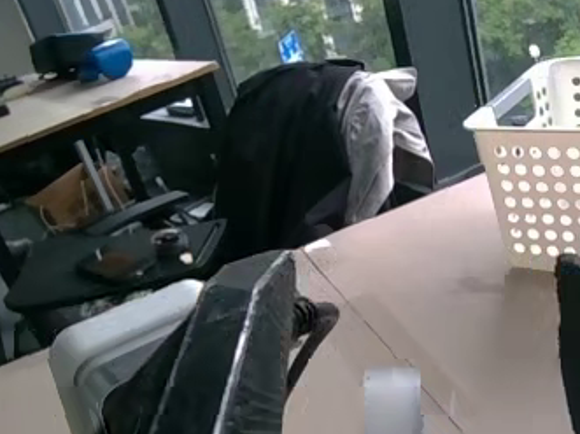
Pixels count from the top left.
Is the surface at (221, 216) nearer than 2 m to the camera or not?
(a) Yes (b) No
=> a
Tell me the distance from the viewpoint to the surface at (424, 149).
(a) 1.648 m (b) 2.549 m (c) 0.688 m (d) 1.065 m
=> d
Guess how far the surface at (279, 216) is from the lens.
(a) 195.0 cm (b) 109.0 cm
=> b
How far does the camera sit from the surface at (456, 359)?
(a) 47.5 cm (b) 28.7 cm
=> a
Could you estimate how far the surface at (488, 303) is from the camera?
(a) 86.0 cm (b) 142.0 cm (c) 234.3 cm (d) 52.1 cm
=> d
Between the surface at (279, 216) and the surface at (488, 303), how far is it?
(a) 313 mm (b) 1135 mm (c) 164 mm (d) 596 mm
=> d
